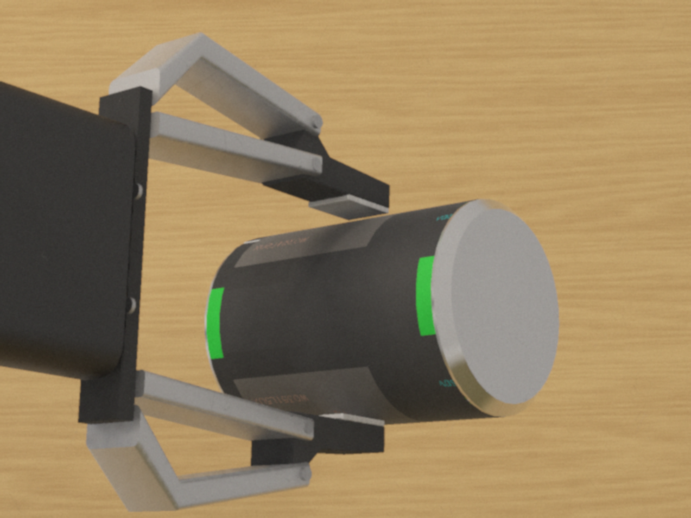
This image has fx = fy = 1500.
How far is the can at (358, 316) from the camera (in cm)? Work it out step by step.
Physical span ≈ 12.6 cm
Edge pixels: (205, 327), (557, 303)
Span in the image = √((557 - 205)² + (327 - 303)²) = 353 px
Distance = focal length × physical span / span in the image = 1500 × 12.6 / 353 = 53.5 cm
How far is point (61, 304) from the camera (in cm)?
40.7
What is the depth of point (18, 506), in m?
1.526
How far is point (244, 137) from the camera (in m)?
0.474
